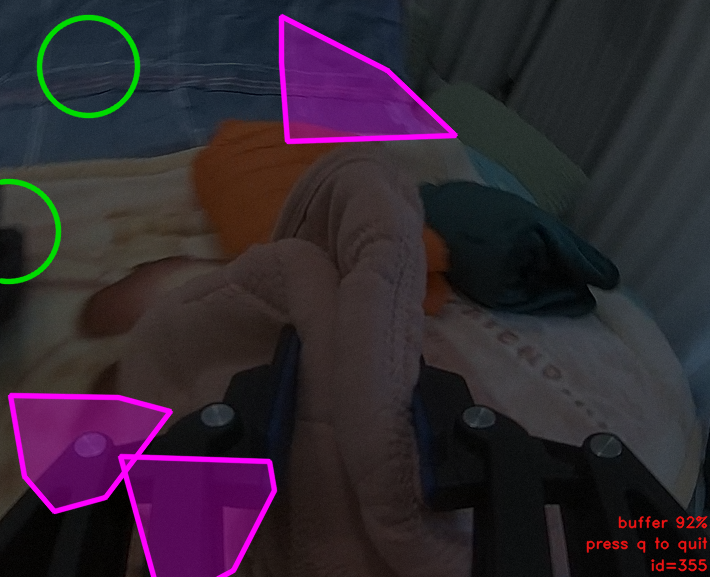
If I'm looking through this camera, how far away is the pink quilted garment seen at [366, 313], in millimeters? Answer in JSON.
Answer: {"estimate_mm": 101}
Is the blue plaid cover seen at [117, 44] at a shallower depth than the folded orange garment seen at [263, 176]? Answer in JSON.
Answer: {"estimate": false}
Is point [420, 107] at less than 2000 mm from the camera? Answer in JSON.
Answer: {"estimate": true}
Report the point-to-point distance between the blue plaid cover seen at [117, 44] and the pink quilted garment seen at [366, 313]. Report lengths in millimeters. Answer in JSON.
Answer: {"estimate_mm": 929}
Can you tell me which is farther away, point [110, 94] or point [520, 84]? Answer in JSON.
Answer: {"estimate": "point [520, 84]"}
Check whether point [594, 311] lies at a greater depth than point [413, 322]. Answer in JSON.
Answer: {"estimate": true}
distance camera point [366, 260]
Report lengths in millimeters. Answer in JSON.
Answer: {"estimate_mm": 110}
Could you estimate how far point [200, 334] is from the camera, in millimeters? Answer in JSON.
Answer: {"estimate_mm": 134}
